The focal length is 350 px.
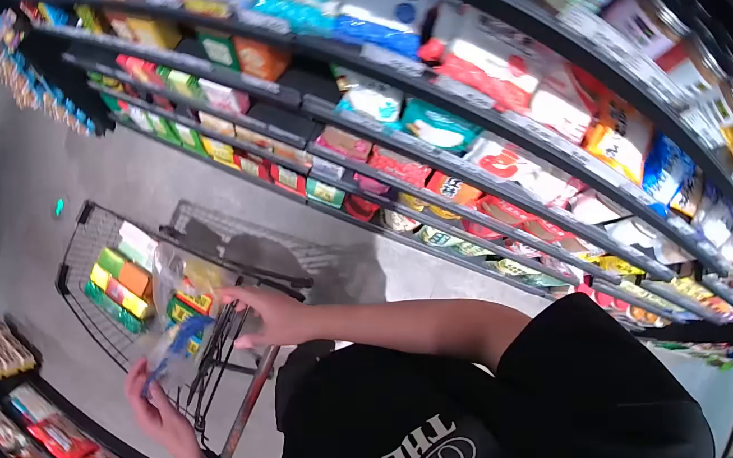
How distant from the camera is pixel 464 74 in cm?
43.6

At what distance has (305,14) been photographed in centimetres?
44.2

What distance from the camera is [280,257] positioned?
1510mm

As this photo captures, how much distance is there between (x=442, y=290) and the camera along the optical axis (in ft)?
5.021

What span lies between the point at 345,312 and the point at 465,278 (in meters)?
1.182

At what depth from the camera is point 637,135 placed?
441 mm

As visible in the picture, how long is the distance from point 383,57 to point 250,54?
12.16 inches

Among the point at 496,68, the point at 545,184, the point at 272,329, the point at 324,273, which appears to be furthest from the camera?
the point at 324,273

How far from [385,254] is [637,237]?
106.4cm

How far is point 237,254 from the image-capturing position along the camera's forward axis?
146.1cm

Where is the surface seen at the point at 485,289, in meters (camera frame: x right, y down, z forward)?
(0.579, 0.299, 1.596)

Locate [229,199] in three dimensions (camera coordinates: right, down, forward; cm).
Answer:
(-61.2, -12.7, 145.3)

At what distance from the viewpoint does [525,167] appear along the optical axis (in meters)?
0.688

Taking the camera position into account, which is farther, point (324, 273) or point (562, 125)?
point (324, 273)

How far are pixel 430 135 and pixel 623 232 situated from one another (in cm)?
57.7

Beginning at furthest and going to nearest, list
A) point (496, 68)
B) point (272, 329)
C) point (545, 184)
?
point (545, 184) → point (272, 329) → point (496, 68)

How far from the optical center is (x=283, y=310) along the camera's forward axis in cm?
47.6

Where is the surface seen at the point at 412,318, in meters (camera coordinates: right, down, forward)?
(0.059, 0.118, 0.441)

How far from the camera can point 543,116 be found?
47.1 cm

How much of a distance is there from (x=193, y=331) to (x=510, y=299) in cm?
163.5

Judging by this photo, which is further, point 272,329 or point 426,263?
point 426,263

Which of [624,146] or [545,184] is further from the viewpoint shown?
[545,184]

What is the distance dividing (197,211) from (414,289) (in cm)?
106.3
